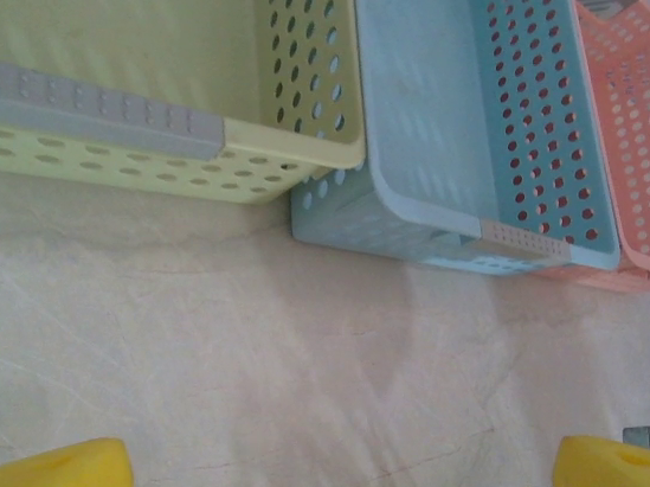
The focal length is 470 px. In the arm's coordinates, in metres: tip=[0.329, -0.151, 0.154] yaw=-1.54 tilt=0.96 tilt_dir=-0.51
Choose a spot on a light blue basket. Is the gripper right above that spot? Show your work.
Light blue basket: at (482, 178)
Spot straight below the gripper: (153, 452)
Error right in the image ≈ 0.226 m
Error up in the image ≈ 0.201 m
Image right, in the arm's axes = (cos(yaw), sin(yaw)) = (cos(-1.54), sin(-1.54)) = (0.031, -1.000)
Image up, in the arm's axes = (-sin(yaw), cos(yaw)) = (1.000, 0.031)
Move = error right × image right + error up × image up = 0.226 × (0.031, -1.000) + 0.201 × (1.000, 0.031) = (0.208, -0.220) m
Goal = tip + move = (0.329, -0.151) + (0.208, -0.220) = (0.537, -0.371) m
Length of the move = √(0.208² + (-0.220)²) = 0.303 m
Lined up (within 0.02 m)? 0.303 ≥ 0.02, so no
